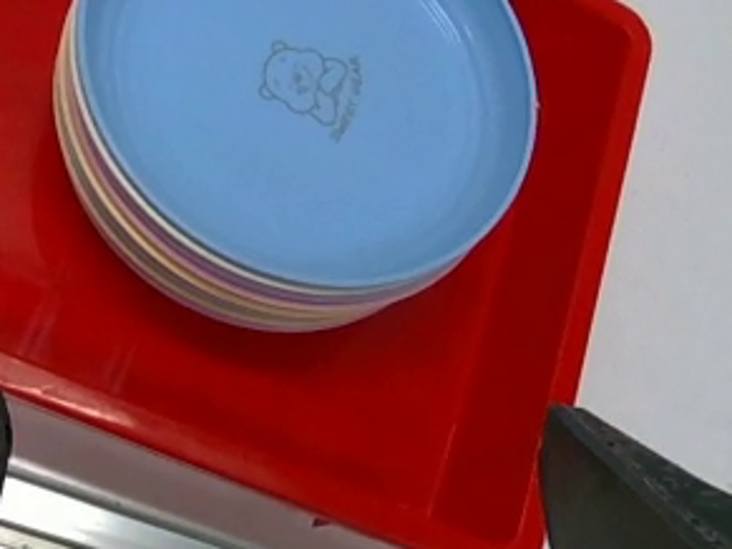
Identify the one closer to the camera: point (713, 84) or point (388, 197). point (388, 197)
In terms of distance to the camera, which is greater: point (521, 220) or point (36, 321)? point (521, 220)
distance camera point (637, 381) roughly 531 mm
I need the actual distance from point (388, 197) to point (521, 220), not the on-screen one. roughly 121 mm
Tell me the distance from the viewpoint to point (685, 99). roughly 605 mm
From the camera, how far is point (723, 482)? roughly 532 mm
